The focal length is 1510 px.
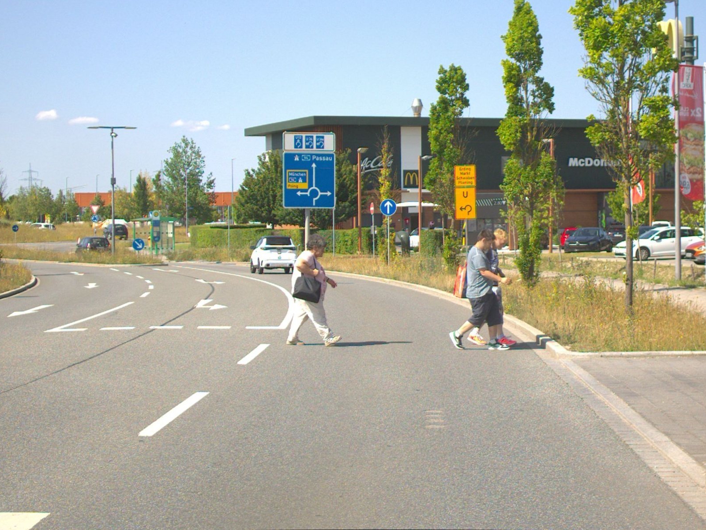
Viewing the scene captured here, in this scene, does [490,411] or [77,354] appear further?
[77,354]

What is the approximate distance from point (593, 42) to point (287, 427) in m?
12.3

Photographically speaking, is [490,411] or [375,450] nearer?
[375,450]

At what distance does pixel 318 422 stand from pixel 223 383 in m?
3.12

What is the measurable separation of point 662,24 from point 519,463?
13.2 metres

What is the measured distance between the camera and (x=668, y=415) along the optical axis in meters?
12.6

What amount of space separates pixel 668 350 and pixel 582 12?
6.24 meters

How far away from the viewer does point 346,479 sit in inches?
368

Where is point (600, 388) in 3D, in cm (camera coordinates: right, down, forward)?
(246, 121, 1498)

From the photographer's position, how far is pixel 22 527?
7.87 metres

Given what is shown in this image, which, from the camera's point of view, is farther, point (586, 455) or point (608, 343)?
point (608, 343)

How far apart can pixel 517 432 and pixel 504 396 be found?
2902mm

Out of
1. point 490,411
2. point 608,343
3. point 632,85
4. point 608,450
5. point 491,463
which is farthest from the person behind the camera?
point 632,85

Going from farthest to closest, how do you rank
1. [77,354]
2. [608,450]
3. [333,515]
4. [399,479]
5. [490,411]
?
[77,354] > [490,411] > [608,450] > [399,479] > [333,515]

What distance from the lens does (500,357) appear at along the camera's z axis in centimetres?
1847

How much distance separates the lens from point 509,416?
42.1 feet

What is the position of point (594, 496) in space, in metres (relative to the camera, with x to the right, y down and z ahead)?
(1.41, 1.34, 8.82)

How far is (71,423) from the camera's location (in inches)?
471

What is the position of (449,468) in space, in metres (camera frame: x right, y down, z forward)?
(0.63, 1.31, 9.84)

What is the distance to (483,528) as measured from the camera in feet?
25.6

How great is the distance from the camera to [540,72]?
110 ft

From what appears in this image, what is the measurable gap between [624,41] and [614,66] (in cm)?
39

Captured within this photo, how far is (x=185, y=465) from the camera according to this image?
9.93 m
